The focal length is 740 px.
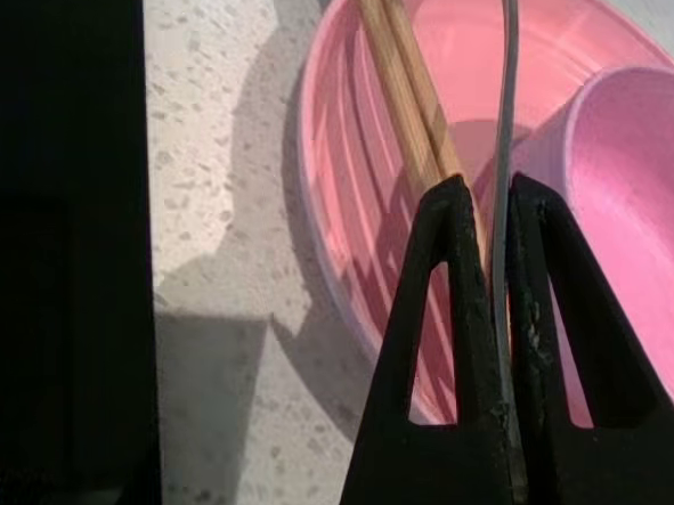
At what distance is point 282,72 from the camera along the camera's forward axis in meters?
0.220

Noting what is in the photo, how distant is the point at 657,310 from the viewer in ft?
0.789

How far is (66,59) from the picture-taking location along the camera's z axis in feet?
0.612

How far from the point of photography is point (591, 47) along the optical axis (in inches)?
10.55

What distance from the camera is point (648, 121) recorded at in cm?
23.1

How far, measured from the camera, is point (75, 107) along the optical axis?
0.594 ft

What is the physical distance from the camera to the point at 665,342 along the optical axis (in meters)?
0.236

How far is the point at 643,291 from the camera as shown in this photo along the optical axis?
242 millimetres
